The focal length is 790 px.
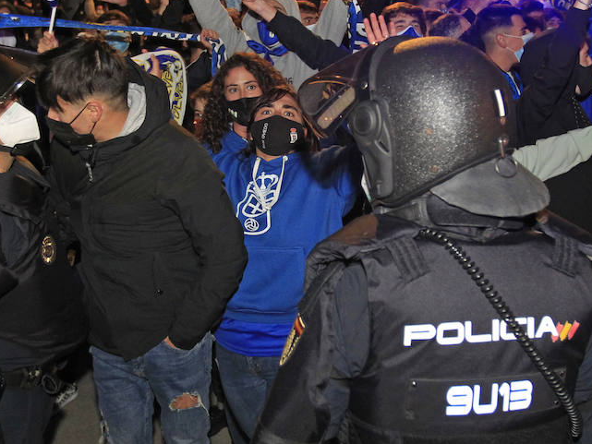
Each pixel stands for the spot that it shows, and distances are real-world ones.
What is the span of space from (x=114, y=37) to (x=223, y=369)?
135 inches

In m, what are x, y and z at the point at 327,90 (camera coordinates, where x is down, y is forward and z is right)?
(-0.37, 2.18, 0.09)

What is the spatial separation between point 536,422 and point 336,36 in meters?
3.91

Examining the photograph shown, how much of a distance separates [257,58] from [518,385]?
2.60 m

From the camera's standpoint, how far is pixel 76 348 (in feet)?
10.7

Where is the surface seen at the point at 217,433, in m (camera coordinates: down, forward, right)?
(1.37, 5.27, -0.51)

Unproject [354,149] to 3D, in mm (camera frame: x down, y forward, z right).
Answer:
(-245, 2612, 195)

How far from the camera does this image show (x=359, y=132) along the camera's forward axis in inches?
78.3

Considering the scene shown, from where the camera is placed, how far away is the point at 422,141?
1.92 meters

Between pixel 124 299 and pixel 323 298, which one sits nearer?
pixel 323 298

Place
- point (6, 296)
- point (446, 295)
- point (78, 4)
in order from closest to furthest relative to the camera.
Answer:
point (446, 295)
point (6, 296)
point (78, 4)

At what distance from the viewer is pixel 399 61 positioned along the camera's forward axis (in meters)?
1.99

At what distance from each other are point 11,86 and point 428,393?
1994mm

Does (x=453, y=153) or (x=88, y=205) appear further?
(x=88, y=205)

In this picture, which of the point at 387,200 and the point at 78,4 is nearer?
the point at 387,200

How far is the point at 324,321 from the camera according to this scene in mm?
1903

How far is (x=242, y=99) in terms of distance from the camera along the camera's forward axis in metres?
3.88

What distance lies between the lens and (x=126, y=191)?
3137mm

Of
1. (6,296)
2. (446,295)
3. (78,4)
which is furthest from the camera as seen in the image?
(78,4)

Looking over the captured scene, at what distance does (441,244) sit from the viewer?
6.24 feet

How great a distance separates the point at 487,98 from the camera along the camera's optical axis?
1.96m

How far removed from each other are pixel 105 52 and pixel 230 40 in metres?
2.20

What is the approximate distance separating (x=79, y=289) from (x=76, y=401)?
8.63 ft
